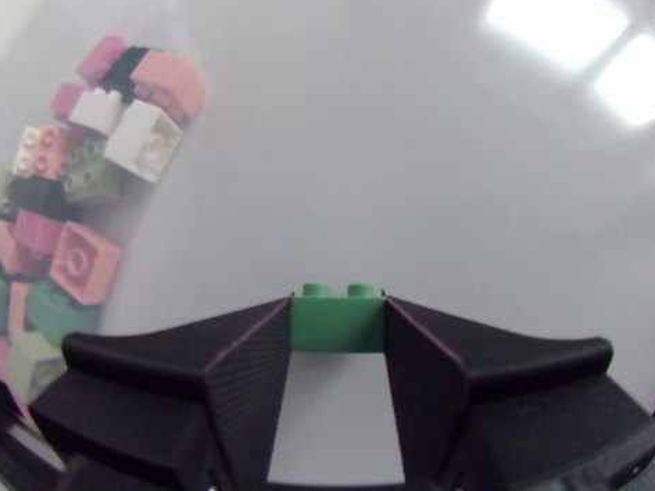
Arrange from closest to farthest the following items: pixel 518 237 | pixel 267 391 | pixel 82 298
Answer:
pixel 267 391, pixel 82 298, pixel 518 237

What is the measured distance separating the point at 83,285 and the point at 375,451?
16.1 cm

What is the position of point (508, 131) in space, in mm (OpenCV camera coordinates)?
(101, -62, 146)

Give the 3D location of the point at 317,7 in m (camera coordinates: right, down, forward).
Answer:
(-0.008, -0.152, 0.160)

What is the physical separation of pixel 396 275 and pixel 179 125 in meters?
0.13

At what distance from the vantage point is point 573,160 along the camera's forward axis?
0.14 metres

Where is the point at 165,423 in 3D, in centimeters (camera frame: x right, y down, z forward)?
(-2.3, 2.6, 3.5)

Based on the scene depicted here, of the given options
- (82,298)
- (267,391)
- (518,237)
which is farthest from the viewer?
(518,237)

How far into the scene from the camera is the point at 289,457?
0.429ft

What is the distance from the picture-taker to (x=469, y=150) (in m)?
0.14

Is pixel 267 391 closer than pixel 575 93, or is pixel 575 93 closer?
pixel 267 391

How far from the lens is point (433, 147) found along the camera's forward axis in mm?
146

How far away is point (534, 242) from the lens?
0.14 metres

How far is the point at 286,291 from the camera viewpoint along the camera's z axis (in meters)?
0.14

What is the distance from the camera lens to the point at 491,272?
138 mm

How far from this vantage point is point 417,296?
5.44 inches

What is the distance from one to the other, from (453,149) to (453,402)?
0.436 feet

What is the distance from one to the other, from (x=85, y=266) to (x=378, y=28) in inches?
8.23

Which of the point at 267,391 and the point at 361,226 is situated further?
the point at 361,226

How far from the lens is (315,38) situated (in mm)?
157

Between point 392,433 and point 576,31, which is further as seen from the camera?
point 576,31

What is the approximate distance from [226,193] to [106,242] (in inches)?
2.79

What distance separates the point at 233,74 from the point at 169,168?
0.07 meters
